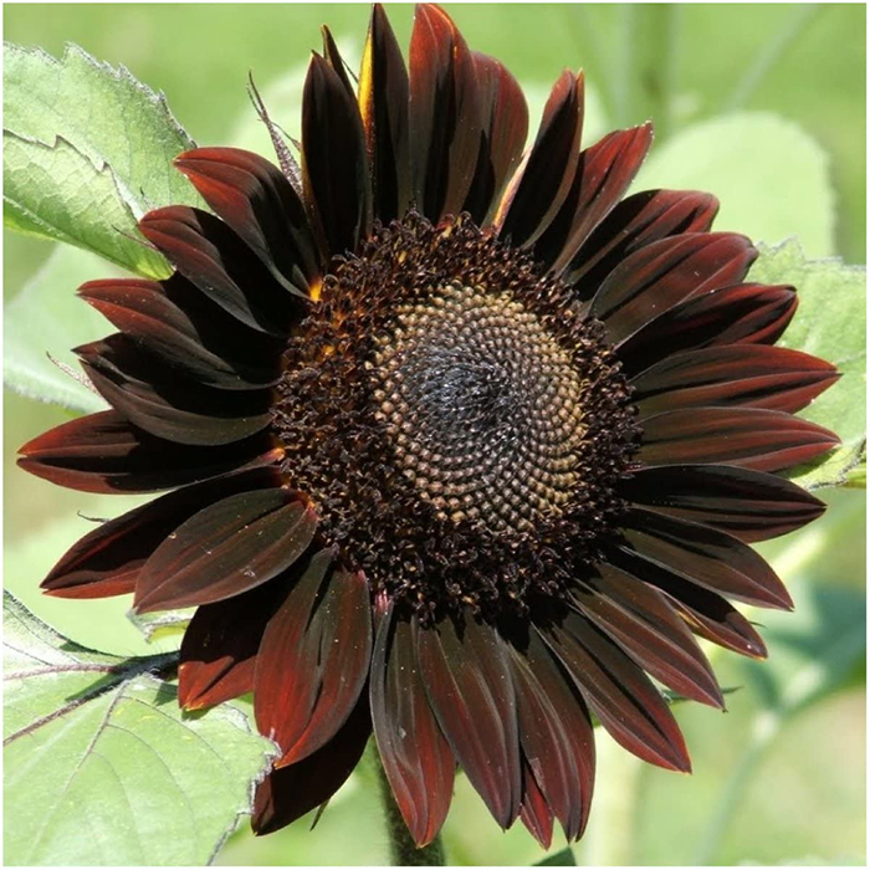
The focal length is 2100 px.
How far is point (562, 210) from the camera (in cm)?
38.3
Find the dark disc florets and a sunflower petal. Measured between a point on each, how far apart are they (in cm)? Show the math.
Dark disc florets: at (454, 419), depth ≈ 37.0 cm
Sunflower petal: at (131, 457), depth ≈ 34.0 cm
Gap in the image plane ≈ 5.3 cm
Depth gap = 37.0 - 34.0 = 3.0 cm
Total distance = √(gap in the image plane² + depth gap²) = √(5.3² + 3.0²) = 6.1 cm
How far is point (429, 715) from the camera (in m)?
0.345
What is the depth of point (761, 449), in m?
0.377
